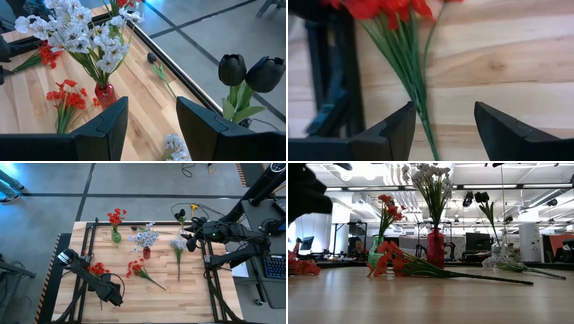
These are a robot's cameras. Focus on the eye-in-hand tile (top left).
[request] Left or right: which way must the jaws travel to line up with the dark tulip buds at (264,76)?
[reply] Right, I think.
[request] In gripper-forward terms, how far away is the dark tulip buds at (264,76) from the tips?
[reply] It's 7 centimeters.
